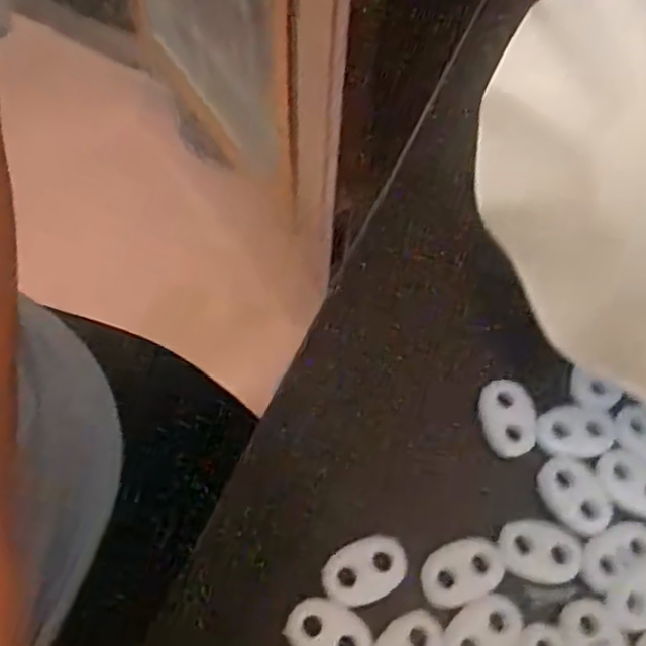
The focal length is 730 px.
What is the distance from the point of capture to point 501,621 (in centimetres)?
19.6

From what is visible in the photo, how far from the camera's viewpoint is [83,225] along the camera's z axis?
123.2cm

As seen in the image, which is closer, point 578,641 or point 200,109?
point 578,641

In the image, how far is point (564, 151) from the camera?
0.242 m

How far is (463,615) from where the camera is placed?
0.197 m

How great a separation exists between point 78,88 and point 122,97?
82 mm

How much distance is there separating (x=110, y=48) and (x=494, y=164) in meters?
1.067

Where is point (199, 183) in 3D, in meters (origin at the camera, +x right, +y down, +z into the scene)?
(-0.190, -0.216, 1.115)

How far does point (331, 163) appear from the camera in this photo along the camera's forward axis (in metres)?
0.927

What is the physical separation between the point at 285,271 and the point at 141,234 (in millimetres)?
267

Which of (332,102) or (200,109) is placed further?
(200,109)

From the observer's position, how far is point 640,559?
202mm

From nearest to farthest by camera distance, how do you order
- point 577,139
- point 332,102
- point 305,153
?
point 577,139 → point 332,102 → point 305,153

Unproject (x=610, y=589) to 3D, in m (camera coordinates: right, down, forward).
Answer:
(0.077, 0.072, 0.200)

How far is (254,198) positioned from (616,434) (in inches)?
35.62

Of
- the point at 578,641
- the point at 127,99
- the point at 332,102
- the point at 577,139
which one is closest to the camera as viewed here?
the point at 578,641

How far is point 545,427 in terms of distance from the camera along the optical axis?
0.216 m

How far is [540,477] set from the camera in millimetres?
212

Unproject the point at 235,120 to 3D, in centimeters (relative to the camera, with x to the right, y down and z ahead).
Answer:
(-11.8, -27.2, 97.0)

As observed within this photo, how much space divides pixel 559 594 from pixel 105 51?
45.10 inches

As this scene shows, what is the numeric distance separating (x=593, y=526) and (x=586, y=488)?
0.010 metres

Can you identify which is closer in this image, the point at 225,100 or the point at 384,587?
the point at 384,587

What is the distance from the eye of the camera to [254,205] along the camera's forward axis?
42.54 inches
